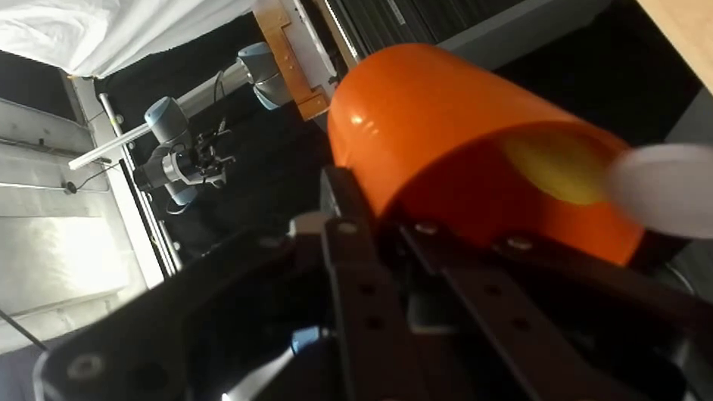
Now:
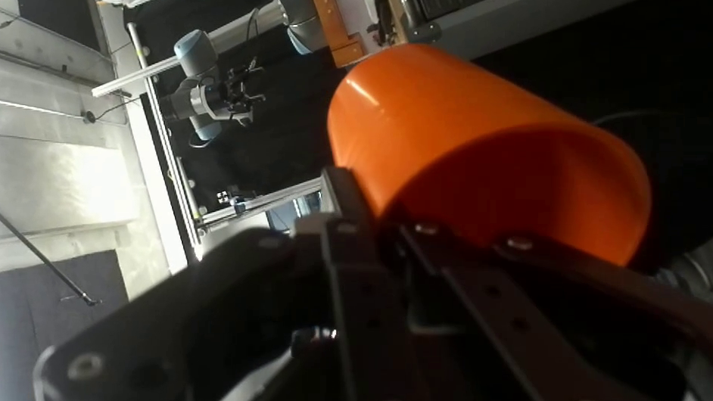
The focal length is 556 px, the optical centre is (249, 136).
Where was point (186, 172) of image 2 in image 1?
[170, 235]
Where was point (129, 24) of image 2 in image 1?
[101, 95]
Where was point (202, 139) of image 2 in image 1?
[179, 204]
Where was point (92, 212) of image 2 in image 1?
[80, 284]
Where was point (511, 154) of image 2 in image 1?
moved
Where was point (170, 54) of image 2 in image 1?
[142, 122]
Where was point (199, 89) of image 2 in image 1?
[170, 157]
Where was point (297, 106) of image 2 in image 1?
[272, 159]
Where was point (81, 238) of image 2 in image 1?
[71, 313]
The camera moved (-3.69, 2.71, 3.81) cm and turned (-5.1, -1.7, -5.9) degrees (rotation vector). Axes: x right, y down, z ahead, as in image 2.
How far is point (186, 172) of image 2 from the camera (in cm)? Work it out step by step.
Match in image 1: (170, 235)
Lens distortion: small
Corrected for the turn = (170, 235) rotated by (5.1, 1.7, 5.9) degrees = (180, 177)
Disparity in x = 180 - 186 = -6 px, too small to triangulate
Estimated depth: about 274.7 cm
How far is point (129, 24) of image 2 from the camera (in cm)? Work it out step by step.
Match in image 1: (101, 95)
Lens distortion: small
Corrected for the turn = (101, 95) rotated by (5.1, 1.7, 5.9) degrees = (124, 31)
Disparity in y = 31 - 24 = 7 px, too small to triangulate
Estimated depth: about 293.6 cm
